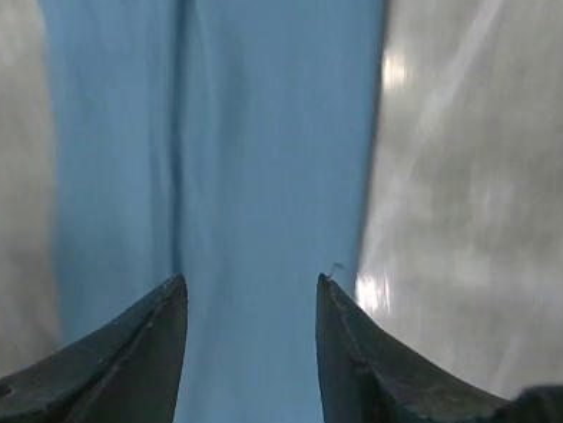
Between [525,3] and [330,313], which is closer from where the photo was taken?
[330,313]

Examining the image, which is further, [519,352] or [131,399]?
[519,352]

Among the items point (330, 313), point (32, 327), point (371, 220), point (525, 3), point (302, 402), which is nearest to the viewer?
point (330, 313)

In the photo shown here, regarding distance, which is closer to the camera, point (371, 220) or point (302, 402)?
point (371, 220)

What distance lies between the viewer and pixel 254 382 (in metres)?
0.288

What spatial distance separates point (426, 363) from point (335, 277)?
0.572ft

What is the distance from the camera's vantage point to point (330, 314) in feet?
0.397

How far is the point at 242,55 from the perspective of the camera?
0.269 m

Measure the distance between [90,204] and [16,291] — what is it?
0.086m

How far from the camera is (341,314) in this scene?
0.115 meters

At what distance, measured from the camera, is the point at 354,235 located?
0.261 meters

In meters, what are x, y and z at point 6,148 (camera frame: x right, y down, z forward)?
(-0.165, -0.038, 0.335)

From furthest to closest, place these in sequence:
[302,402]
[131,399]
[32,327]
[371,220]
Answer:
1. [32,327]
2. [302,402]
3. [371,220]
4. [131,399]

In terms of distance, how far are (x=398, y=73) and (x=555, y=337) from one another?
0.129 meters

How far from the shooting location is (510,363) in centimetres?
24.1

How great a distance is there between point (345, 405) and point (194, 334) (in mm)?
220

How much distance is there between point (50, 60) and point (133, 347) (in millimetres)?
265

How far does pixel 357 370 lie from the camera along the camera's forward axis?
86 millimetres

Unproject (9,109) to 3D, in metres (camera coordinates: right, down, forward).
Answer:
(-0.161, -0.060, 0.330)

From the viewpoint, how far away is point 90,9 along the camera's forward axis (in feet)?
0.982

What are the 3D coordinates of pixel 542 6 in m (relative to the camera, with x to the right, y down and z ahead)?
(0.102, -0.080, 0.223)

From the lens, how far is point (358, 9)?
246 millimetres

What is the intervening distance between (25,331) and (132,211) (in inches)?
4.68
